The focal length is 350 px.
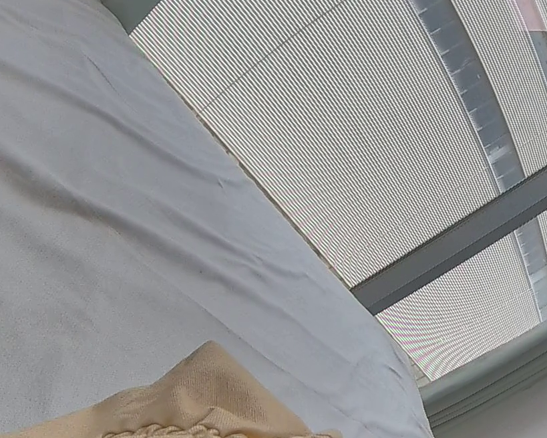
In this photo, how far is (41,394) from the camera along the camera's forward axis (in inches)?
9.70

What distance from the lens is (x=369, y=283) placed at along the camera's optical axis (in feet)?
4.902

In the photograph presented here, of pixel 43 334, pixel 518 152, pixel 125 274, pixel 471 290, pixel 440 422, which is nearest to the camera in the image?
pixel 43 334

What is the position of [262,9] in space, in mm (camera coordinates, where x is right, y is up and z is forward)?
(-50, 663, 1041)

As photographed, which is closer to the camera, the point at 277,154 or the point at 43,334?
the point at 43,334

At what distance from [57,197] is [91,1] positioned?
762 mm

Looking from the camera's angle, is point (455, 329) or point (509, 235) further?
point (455, 329)

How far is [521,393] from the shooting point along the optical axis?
5.002 ft

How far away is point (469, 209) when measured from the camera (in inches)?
53.61

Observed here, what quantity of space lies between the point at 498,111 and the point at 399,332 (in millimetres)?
1062

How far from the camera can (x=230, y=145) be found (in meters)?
1.234

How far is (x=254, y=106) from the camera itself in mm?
1178

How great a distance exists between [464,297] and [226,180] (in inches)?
47.70

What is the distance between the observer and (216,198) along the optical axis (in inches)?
31.89

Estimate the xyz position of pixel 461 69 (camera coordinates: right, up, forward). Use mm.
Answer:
(654, 565, 1115)

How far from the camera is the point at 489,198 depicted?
133.5cm

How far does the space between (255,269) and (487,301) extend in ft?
4.289

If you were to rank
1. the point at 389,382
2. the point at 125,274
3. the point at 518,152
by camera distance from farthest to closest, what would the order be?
1. the point at 518,152
2. the point at 389,382
3. the point at 125,274

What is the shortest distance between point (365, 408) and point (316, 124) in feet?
3.040

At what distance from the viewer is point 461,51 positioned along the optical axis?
108.6cm

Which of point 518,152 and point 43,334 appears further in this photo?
point 518,152

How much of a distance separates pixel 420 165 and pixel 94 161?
1143mm

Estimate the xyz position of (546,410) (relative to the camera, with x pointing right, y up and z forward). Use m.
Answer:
(1.523, -1.024, 1.364)
